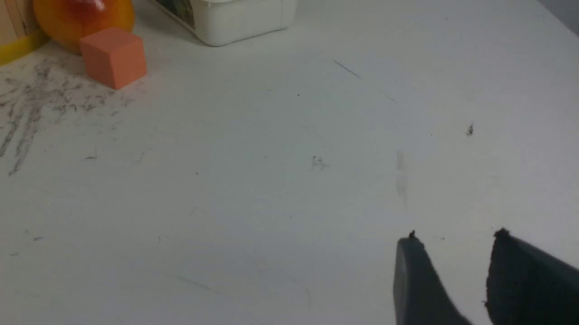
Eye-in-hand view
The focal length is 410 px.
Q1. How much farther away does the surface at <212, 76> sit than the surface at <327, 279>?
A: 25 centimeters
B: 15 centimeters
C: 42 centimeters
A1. B: 15 centimeters

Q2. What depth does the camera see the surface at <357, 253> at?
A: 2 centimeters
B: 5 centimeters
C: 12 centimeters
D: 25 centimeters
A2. D: 25 centimeters

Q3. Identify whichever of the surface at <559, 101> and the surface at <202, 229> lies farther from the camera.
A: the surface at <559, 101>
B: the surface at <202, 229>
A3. A: the surface at <559, 101>

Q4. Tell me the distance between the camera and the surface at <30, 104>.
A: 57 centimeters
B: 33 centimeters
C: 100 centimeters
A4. B: 33 centimeters

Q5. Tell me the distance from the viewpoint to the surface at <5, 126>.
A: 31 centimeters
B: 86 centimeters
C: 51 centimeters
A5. A: 31 centimeters

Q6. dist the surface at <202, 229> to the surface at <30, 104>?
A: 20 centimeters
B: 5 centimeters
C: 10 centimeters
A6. A: 20 centimeters

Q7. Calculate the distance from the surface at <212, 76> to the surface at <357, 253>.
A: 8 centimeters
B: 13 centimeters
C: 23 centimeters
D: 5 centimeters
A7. C: 23 centimeters

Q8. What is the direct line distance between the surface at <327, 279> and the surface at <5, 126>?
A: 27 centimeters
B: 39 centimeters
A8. A: 27 centimeters

